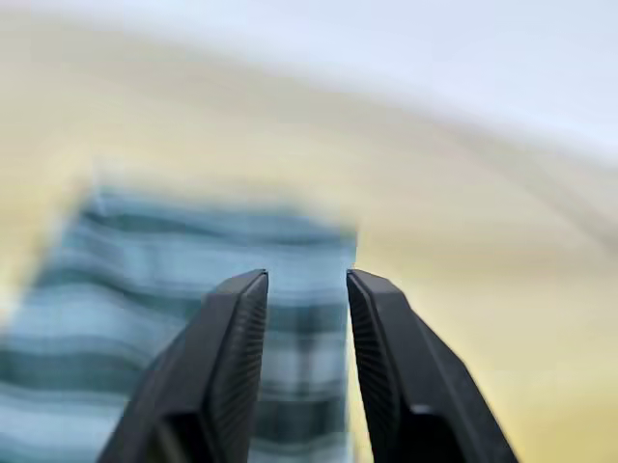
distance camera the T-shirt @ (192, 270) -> Around 17.3 centimetres.
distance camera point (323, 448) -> Around 12.6 centimetres.
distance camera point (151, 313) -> Around 14.8 centimetres.
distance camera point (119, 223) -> Around 18.6 centimetres.
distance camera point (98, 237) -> Around 17.3 centimetres.
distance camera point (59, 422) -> Around 10.9 centimetres.
